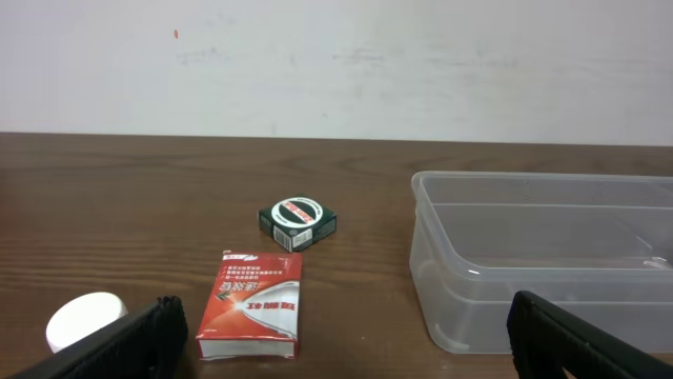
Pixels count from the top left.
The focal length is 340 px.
Query: Would tapping the container near column 559, row 236 from the left move it closer to the middle of the image?
Result: no
Query: Would you be wrong to say the white round cap near column 97, row 308 is in neither the centre nor the left of the picture?
Result: yes
Query: Turned upside down by a half turn, would the image show the container near column 559, row 236 in its right half?
Result: no
